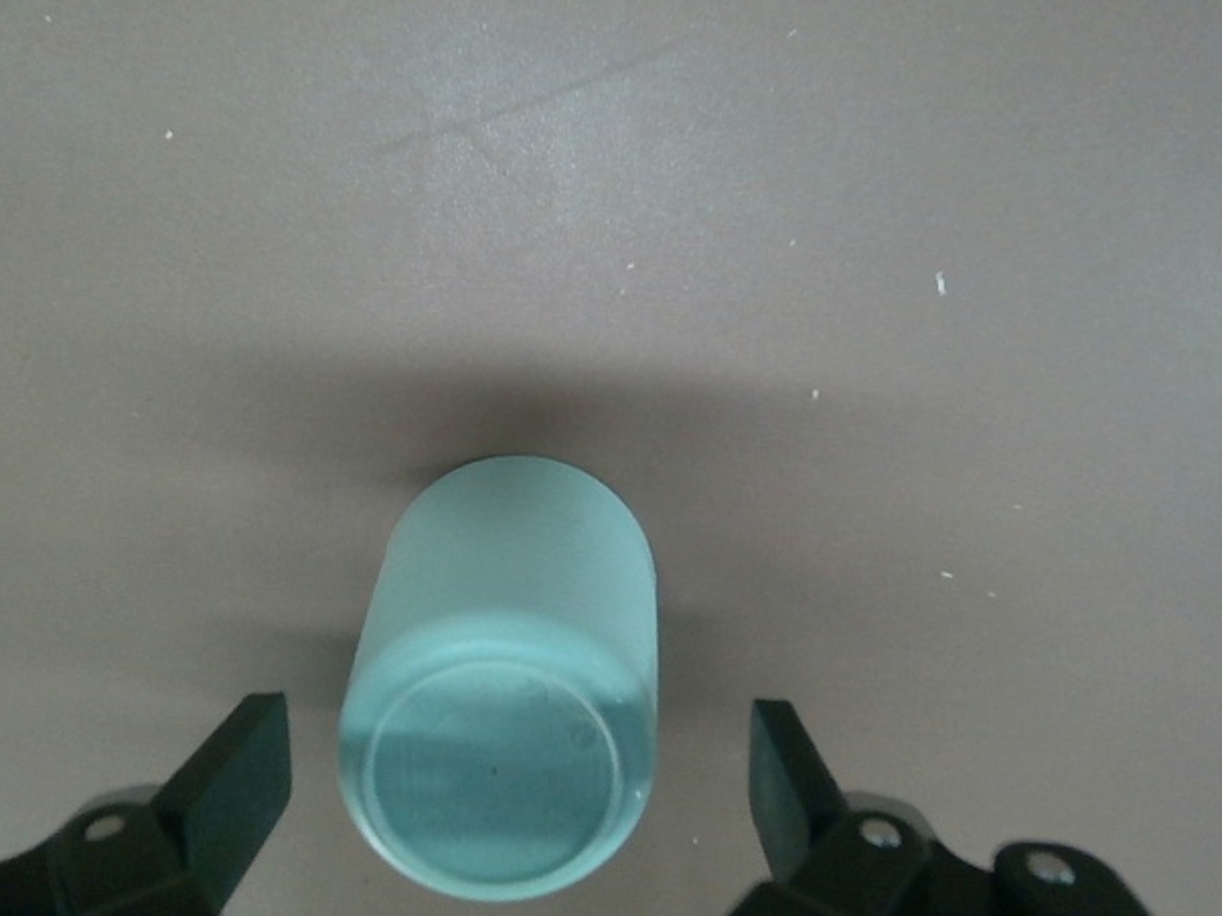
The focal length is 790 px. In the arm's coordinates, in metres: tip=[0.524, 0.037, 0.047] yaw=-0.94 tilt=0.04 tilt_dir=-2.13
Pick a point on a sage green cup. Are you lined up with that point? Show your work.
Sage green cup: at (503, 696)
Going straight down, the gripper lands at: (526, 718)
Error right in the image ≈ -0.002 m
Error up in the image ≈ 0.021 m
Image right, in the arm's axes = (cos(yaw), sin(yaw)) = (cos(-0.94), sin(-0.94)) = (0.590, -0.808)
Image up, in the arm's axes = (-sin(yaw), cos(yaw)) = (0.808, 0.590)
Move = error right × image right + error up × image up = -0.002 × (0.590, -0.808) + 0.021 × (0.808, 0.590) = (0.016, 0.014) m
Goal = tip + move = (0.524, 0.037) + (0.016, 0.014) = (0.540, 0.051) m
Distance to move = √(0.016² + 0.014²) = 0.021 m
Lined up (within 0.02 m)? 0.021 ≥ 0.02, so no
